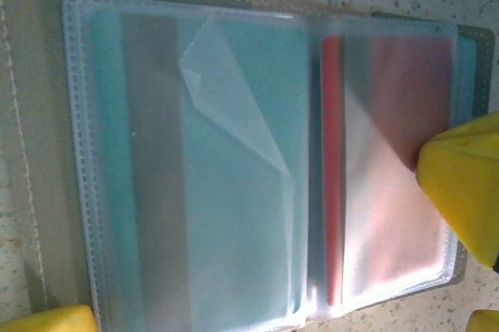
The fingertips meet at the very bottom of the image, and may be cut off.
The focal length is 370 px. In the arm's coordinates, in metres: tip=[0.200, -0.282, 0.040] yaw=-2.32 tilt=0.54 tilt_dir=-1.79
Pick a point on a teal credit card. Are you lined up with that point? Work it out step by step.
Teal credit card: pixel (226, 212)
Spot straight below the gripper: (247, 294)
Gap right in the picture ~ -0.005 m
Gap up in the picture ~ 0.026 m
Picture right, in the arm's axes = (cos(yaw), sin(yaw)) = (cos(-2.32), sin(-2.32)) = (-0.681, -0.732)
Picture up, in the arm's axes = (-sin(yaw), cos(yaw)) = (0.732, -0.681)
Move = gap right * picture right + gap up * picture up = -0.005 * (-0.681, -0.732) + 0.026 * (0.732, -0.681) = (0.022, -0.014) m
Target = tip + move = (0.200, -0.282) + (0.022, -0.014) = (0.222, -0.296) m
Length of the move = sqrt(0.022**2 + (-0.014)**2) = 0.026 m
Lined up (within 0.02 m)? 0.026 >= 0.02, so no
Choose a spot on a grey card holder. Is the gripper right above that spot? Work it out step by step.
Grey card holder: pixel (34, 155)
Spot straight below the gripper: (247, 294)
Gap right in the picture ~ -0.050 m
Gap up in the picture ~ 0.044 m
Picture right, in the arm's axes = (cos(yaw), sin(yaw)) = (cos(-2.32), sin(-2.32)) = (-0.681, -0.732)
Picture up, in the arm's axes = (-sin(yaw), cos(yaw)) = (0.732, -0.681)
Move = gap right * picture right + gap up * picture up = -0.050 * (-0.681, -0.732) + 0.044 * (0.732, -0.681) = (0.066, 0.007) m
Target = tip + move = (0.200, -0.282) + (0.066, 0.007) = (0.266, -0.275) m
Length of the move = sqrt(0.066**2 + 0.007**2) = 0.066 m
Lined up (within 0.02 m)? 0.066 >= 0.02, so no
